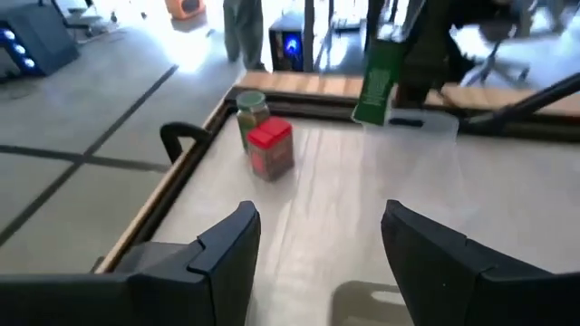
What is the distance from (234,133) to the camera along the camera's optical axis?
1.930ft

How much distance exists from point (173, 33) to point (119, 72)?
3.356 ft

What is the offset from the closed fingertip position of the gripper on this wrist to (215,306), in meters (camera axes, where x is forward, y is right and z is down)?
(-0.048, -0.027, 0.011)

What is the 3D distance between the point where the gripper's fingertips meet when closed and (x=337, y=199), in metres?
0.351

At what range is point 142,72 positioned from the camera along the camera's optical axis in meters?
2.880

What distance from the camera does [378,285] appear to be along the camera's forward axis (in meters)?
0.273

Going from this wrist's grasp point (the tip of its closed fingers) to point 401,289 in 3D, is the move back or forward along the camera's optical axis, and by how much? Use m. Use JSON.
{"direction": "back", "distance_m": 0.020}

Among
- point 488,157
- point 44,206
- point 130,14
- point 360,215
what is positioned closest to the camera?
point 360,215

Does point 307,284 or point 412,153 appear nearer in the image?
point 307,284

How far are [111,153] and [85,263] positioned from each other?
2.796 ft

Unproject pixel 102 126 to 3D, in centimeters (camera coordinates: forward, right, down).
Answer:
(222.1, -144.7, -30.6)

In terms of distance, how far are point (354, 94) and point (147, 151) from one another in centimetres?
171.5

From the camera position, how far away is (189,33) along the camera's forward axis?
3600 millimetres

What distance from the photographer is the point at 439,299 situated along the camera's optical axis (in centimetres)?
7.1

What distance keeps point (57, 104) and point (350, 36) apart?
9.171 ft

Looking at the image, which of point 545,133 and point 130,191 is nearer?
point 545,133

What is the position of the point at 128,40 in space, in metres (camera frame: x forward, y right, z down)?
(3.520, -1.988, -1.528)

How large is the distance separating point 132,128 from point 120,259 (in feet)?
6.799

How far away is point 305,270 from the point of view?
1.229 ft

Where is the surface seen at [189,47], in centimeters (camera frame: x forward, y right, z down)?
(327.8, -115.2, -133.6)

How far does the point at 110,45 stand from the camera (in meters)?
3.422

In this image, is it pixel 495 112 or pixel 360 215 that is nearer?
pixel 360 215

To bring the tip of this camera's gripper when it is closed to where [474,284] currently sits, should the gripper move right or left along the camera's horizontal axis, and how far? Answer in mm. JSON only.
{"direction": "right", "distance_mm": 26}

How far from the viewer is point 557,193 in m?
0.443

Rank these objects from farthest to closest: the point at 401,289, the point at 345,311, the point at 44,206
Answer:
the point at 44,206 > the point at 345,311 > the point at 401,289

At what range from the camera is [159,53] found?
3.195 metres

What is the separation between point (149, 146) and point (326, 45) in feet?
5.961
